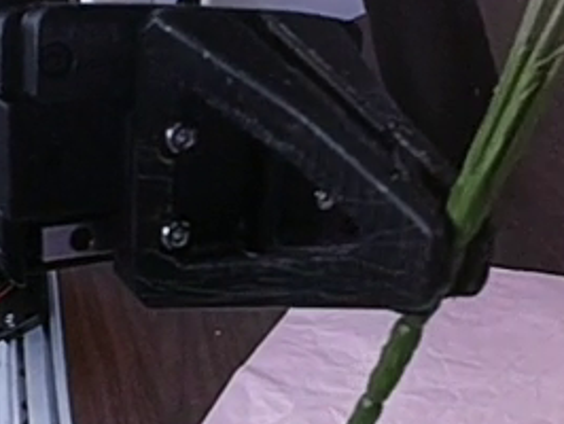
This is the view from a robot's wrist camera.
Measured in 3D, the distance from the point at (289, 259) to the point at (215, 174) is 0.03 meters.
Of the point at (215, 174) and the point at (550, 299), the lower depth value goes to the point at (215, 174).
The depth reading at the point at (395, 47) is 0.52 meters.
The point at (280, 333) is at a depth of 0.51 meters.
